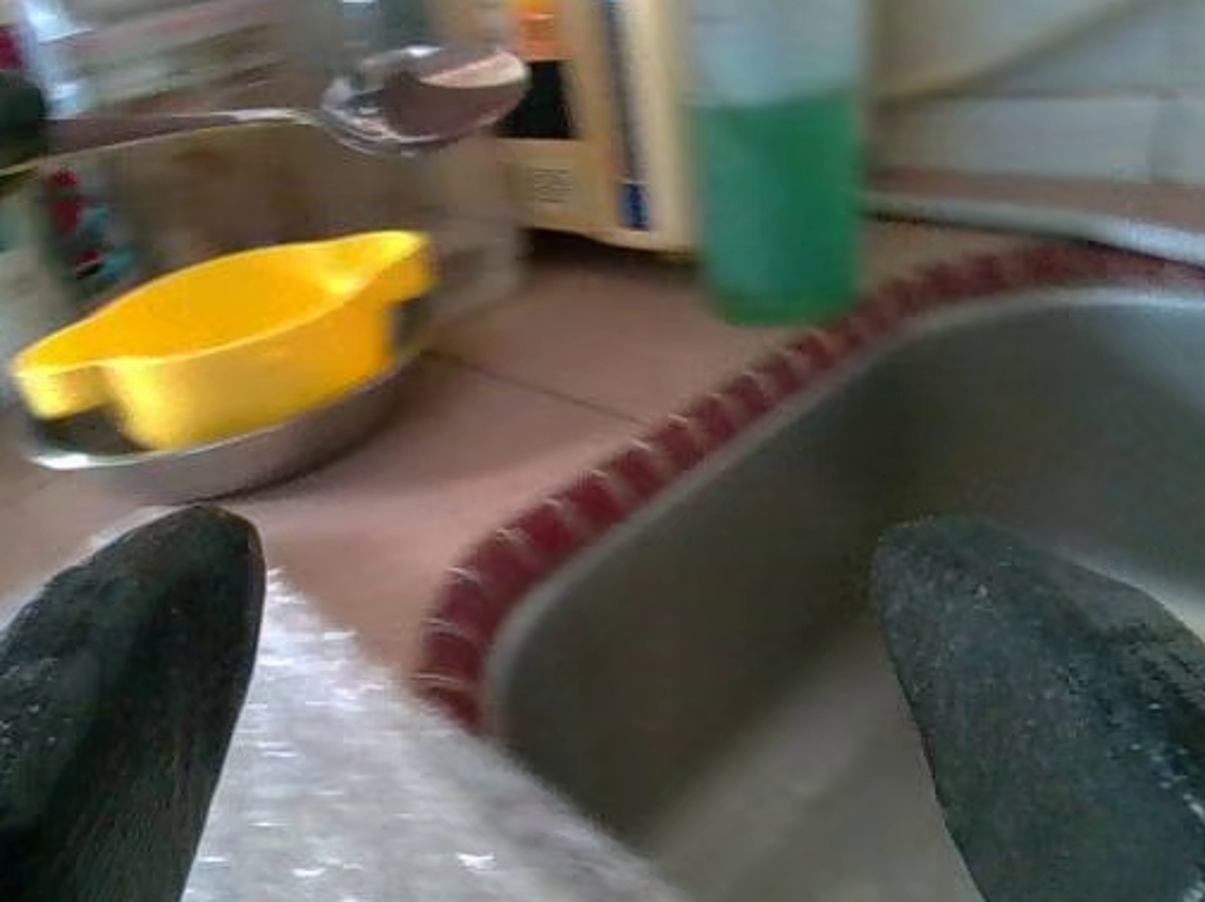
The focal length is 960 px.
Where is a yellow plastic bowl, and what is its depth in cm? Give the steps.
Pixel: (261, 342)
Opposite edges: (27, 404), (431, 288)
Apparent size = √((431 − 27)² + (404 − 288)²) = 420 px
Physical size ≈ 13.9 cm
Distance = focal length × physical size / apparent size = 960 × 13.9 / 420 = 31.8 cm
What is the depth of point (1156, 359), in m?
0.345
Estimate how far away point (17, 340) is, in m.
0.434
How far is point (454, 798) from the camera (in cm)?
16.5
